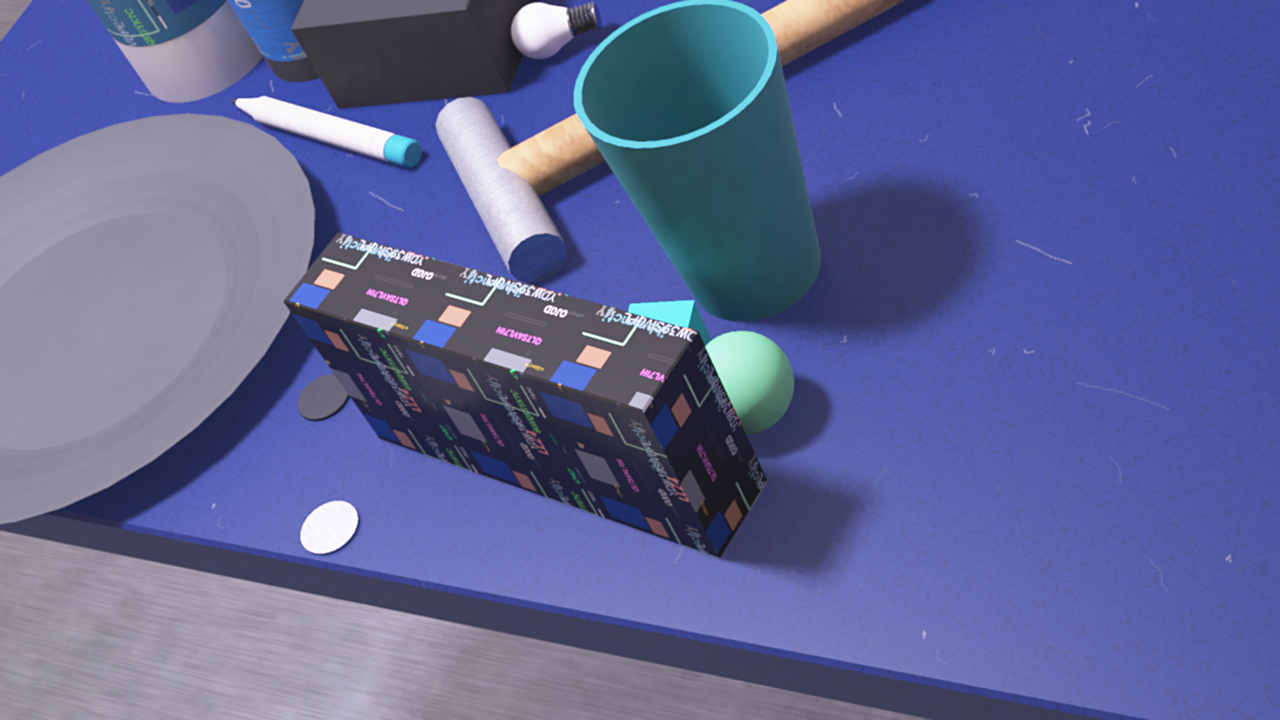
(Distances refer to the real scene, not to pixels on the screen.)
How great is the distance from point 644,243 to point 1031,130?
17.1cm

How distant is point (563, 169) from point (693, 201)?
0.493 feet

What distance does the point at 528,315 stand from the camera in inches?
26.58

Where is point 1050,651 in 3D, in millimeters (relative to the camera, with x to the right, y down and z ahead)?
(137, 98, 627)

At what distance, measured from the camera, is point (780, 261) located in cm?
74.1

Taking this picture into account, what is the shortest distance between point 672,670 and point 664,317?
2.714 feet

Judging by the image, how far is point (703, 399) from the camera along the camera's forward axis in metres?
0.658

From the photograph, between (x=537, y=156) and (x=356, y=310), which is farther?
(x=537, y=156)

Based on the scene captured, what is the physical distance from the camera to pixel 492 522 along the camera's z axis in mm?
741

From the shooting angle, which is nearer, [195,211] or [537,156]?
[537,156]

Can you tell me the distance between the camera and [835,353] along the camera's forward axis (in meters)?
0.740

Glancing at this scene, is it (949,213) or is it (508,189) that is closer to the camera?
(949,213)

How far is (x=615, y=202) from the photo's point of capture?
836 mm

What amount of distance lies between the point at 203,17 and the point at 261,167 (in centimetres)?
10.5

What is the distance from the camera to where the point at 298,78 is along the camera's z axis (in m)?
0.970

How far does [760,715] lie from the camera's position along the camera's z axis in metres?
1.473

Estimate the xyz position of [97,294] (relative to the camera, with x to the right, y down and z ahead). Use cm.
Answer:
(-26.3, -3.2, 90.7)
